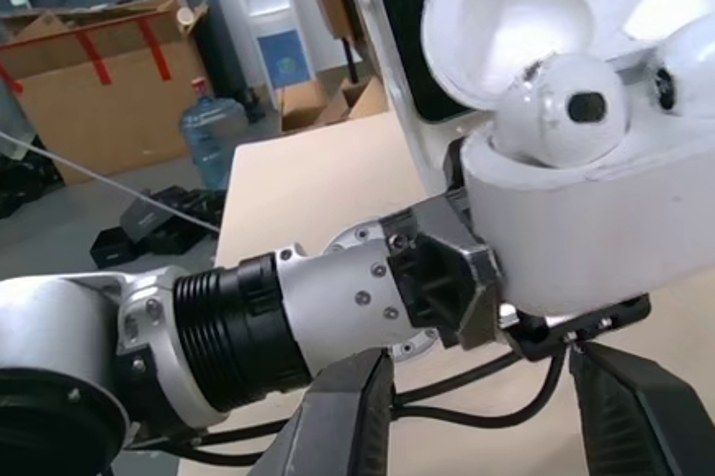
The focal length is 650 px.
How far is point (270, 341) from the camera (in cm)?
21.7
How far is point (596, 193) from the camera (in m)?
0.10
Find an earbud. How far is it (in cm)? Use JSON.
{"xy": [563, 115], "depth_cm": 8.7}
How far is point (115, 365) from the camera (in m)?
0.22
